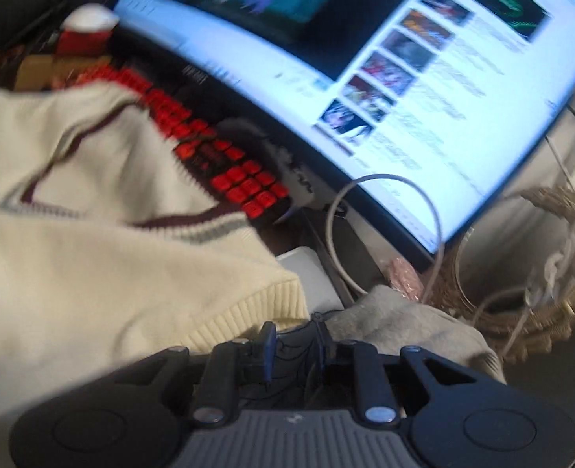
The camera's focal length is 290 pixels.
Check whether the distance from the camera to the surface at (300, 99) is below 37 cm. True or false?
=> true
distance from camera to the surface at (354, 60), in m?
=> 0.215 m
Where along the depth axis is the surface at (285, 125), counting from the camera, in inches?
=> 10.1 in
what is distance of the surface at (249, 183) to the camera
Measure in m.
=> 0.265 m
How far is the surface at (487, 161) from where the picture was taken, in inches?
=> 7.4 in
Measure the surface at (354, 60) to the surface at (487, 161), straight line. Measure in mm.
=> 137 mm
